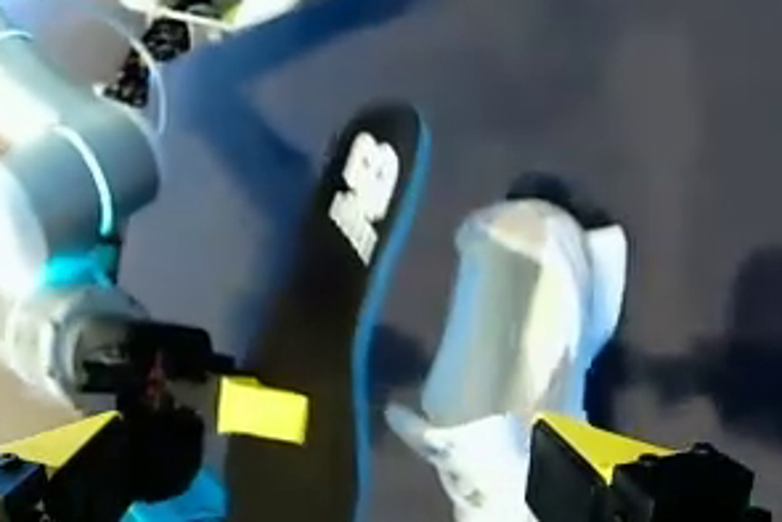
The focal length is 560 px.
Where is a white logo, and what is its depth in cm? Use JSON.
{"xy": [375, 170], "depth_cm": 25.6}
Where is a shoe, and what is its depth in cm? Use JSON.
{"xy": [539, 284], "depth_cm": 32.7}
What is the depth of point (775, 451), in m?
0.24
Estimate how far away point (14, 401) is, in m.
2.17
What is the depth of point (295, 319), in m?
0.26
